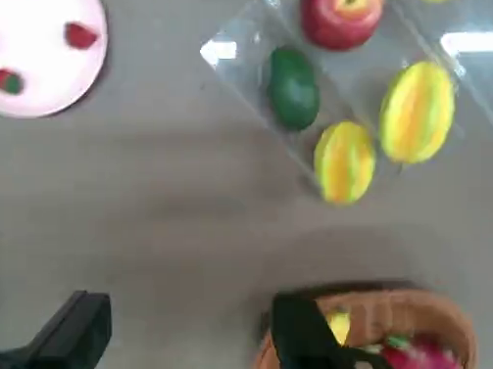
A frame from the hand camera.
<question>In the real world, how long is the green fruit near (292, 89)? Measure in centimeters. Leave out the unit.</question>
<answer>9.8</answer>
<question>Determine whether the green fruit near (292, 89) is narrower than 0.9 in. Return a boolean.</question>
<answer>false</answer>
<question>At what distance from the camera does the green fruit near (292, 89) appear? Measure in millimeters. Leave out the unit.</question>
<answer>424</answer>
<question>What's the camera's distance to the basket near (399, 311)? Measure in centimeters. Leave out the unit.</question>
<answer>58.8</answer>
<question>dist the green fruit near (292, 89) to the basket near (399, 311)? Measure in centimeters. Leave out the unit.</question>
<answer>40.2</answer>
